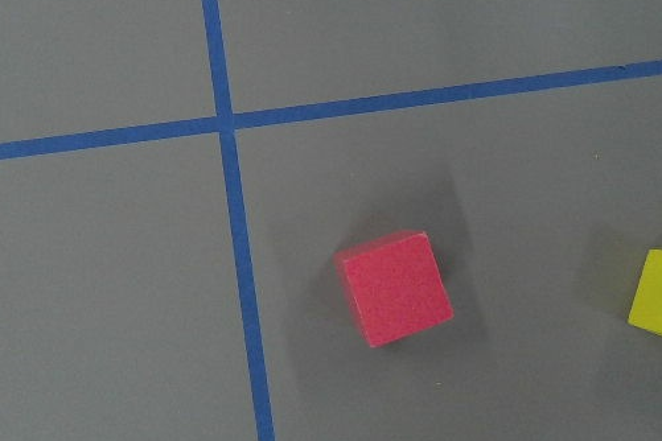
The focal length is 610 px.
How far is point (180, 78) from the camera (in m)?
0.386
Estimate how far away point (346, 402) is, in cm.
37.5
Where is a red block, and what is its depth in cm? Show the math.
Pixel: (390, 276)
Edges: (349, 302), (438, 270)
Size in the image = √((438 - 349)² + (302 - 270)²) = 95 px
True size ≈ 5.2 cm
Distance = focal length × true size / size in the image = 610 × 5.2 / 95 = 33.4 cm
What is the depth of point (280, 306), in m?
0.377
